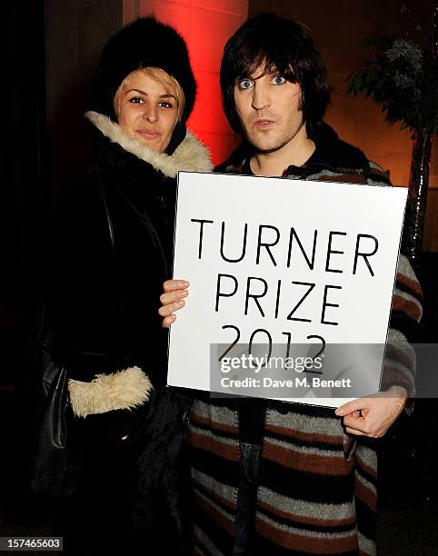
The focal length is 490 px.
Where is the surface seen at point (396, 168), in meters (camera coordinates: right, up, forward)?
(1.46, 0.90, 4.05)

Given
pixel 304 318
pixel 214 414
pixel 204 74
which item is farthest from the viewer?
pixel 204 74

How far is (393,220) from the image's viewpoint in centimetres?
89

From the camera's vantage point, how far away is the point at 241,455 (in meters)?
1.15

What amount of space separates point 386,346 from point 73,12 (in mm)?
3114

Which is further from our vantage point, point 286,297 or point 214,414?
point 214,414

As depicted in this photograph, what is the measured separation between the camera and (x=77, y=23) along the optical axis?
310 centimetres

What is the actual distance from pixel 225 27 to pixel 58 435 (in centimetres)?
258

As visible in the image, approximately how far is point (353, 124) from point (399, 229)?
3261 millimetres

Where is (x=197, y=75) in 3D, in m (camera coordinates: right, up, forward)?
(-0.13, 1.19, 2.89)

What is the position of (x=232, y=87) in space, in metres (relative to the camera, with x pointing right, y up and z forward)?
(0.03, 0.49, 1.26)

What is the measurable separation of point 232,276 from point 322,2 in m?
3.41

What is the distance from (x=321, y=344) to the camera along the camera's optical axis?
3.10ft

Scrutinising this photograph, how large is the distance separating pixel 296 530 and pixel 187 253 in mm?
647

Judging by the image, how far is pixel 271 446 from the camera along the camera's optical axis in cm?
109

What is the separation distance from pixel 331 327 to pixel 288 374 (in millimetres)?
127

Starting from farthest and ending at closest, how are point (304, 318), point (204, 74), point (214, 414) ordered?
1. point (204, 74)
2. point (214, 414)
3. point (304, 318)

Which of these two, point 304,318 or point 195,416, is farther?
point 195,416

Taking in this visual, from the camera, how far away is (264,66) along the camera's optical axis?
120 cm

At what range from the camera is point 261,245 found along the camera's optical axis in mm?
953

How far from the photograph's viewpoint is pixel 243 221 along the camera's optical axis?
955mm

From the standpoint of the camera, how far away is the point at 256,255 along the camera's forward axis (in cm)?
95
